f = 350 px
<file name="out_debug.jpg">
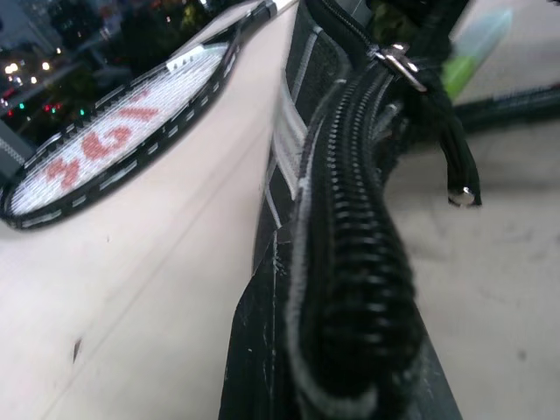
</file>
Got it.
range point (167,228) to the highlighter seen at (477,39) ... 0.27 m
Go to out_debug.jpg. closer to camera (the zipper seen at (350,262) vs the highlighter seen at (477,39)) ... the zipper
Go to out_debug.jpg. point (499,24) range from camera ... 0.26 m
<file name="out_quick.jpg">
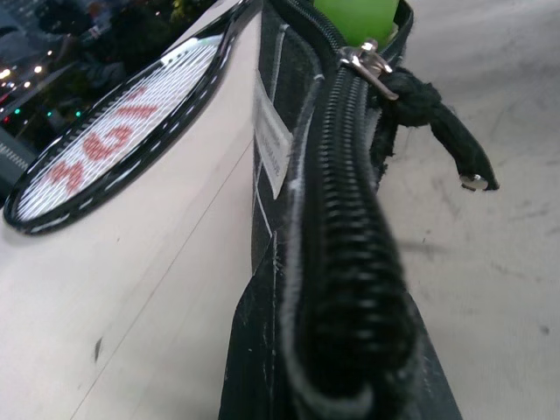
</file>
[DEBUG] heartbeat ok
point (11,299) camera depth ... 0.29 m
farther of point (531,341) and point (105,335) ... point (105,335)
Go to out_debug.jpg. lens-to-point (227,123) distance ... 0.34 m
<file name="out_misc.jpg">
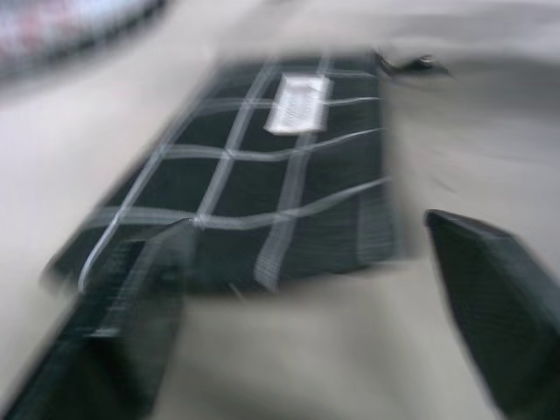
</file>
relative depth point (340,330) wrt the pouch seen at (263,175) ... -0.06 m
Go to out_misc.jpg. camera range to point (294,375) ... 0.11 m
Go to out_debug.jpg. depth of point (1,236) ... 0.38 m
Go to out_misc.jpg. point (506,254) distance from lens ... 0.07 m
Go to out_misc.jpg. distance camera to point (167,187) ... 0.18 m
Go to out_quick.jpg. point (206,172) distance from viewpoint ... 0.28 m
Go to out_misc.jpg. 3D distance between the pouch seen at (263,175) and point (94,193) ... 0.09 m
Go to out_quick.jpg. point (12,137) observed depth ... 0.56 m
